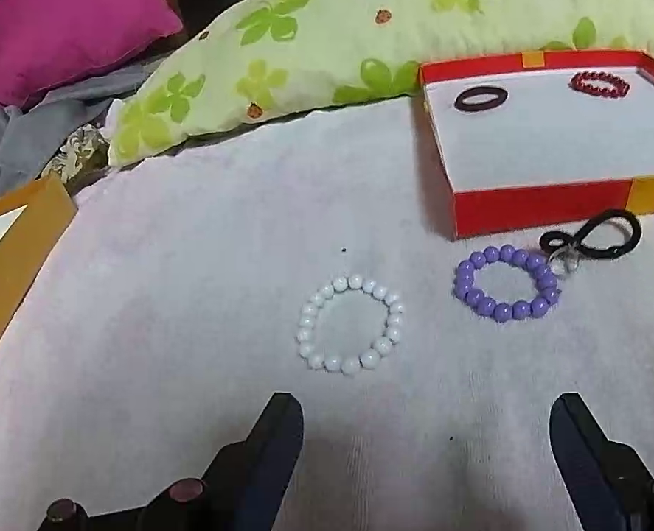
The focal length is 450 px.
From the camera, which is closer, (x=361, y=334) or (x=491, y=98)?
(x=361, y=334)

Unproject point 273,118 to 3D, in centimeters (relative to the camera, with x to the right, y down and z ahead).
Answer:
(-6.7, -17.1, 50.9)

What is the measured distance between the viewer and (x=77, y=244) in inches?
16.94

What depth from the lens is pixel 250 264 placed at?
0.31 meters

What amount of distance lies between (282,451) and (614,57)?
0.53m

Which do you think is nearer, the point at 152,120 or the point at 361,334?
the point at 361,334

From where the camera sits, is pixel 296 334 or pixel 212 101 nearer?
pixel 296 334

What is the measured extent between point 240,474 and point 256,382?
0.15m

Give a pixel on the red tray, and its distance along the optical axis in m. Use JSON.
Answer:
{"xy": [616, 197], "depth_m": 0.235}

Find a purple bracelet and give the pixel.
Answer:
(505,284)

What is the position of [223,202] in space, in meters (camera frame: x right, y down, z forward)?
(-0.092, -0.055, 0.388)

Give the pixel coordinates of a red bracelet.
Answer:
(602, 83)

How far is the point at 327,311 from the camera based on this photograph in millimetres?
256

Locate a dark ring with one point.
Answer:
[481,98]

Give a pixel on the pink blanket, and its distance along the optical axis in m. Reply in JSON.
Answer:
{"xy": [144, 295], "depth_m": 0.319}

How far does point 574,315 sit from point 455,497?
0.366 feet

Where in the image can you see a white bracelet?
(350, 325)

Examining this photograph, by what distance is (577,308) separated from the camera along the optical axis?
0.21 meters

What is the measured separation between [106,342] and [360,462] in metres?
0.21

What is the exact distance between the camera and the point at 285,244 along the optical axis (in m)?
0.32

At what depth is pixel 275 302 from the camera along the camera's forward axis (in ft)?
0.90

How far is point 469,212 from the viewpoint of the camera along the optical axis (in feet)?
0.85

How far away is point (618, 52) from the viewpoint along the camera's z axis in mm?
393
